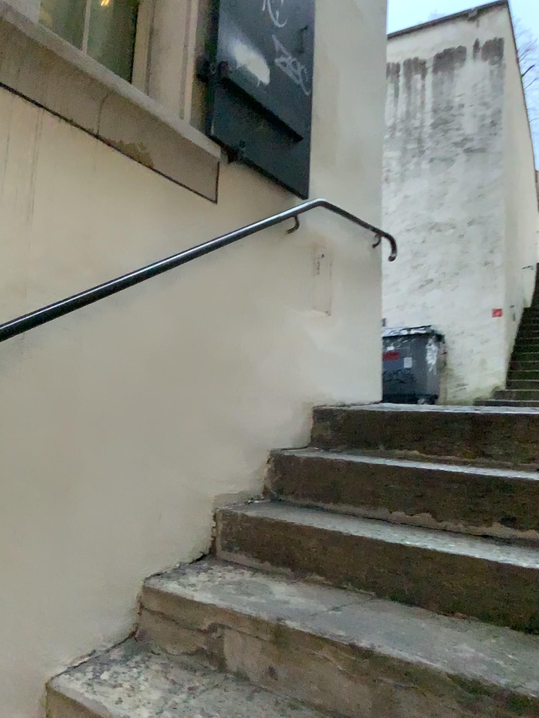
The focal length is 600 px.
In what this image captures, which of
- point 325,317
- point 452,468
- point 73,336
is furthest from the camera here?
point 325,317

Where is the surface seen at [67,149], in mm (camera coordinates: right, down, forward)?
(-519, -523, 1548)

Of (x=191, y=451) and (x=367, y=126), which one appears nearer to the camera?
(x=191, y=451)

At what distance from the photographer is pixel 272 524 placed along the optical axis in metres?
1.82

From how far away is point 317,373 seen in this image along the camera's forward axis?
2576 mm

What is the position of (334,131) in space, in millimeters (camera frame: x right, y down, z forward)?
(307, -1026, 2805)

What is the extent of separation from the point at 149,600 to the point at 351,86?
2.49m

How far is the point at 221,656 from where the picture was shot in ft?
4.86

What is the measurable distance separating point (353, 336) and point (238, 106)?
1232 millimetres

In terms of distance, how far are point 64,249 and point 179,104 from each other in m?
0.75

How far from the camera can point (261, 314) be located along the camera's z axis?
228cm

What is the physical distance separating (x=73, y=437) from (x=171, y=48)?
1322 mm

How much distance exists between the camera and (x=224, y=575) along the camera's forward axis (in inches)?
68.0

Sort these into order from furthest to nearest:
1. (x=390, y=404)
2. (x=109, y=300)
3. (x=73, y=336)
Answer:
(x=390, y=404) > (x=109, y=300) > (x=73, y=336)

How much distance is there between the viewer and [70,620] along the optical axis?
149 centimetres

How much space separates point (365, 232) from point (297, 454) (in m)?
1.27

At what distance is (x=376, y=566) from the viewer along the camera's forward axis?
1.58 m

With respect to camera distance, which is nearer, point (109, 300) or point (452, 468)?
point (109, 300)

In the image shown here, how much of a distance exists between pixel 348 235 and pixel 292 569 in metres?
1.63

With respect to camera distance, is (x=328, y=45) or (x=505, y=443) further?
(x=328, y=45)

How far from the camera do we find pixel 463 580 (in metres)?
1.44

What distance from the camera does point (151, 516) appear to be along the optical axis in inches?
69.3

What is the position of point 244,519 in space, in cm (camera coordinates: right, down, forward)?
(-8, 53, 189)
